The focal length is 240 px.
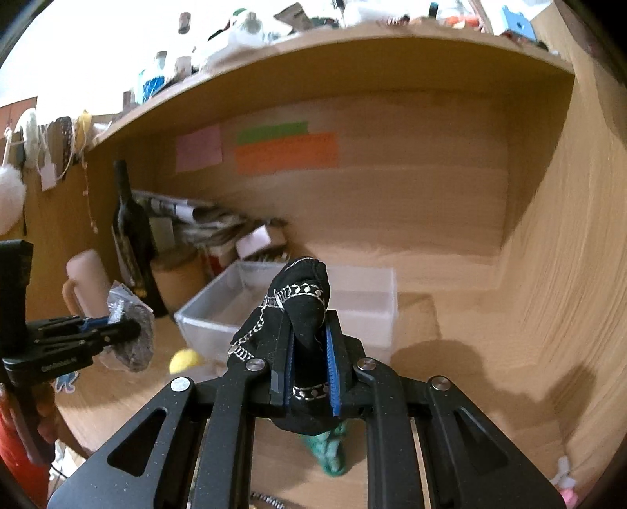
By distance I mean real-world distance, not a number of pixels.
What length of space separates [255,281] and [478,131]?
1.527ft

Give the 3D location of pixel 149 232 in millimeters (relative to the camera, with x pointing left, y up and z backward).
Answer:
(275, 49, -355)

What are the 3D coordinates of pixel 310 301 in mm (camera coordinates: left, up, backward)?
(-1, -17, -102)

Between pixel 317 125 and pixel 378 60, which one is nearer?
pixel 378 60

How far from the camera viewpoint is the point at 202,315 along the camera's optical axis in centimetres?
30.4

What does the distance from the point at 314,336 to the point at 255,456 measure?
0.179m

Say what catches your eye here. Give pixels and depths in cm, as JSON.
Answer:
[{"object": "frosted translucent plastic bin", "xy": [364, 309], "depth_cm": 36.4}, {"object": "desk", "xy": [489, 352], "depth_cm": 23.6}]

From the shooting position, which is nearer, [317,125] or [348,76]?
[348,76]

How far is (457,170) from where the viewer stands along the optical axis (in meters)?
0.330

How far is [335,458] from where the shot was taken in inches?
5.77

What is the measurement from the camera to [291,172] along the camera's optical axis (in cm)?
42.5

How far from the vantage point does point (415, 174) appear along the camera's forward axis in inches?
14.14

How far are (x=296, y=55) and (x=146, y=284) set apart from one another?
1.336 feet

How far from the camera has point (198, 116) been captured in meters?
0.336

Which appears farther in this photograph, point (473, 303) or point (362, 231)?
point (362, 231)

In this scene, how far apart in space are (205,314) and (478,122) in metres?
0.524

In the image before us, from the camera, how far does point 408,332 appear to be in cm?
30.8

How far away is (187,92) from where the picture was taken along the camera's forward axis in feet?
0.680
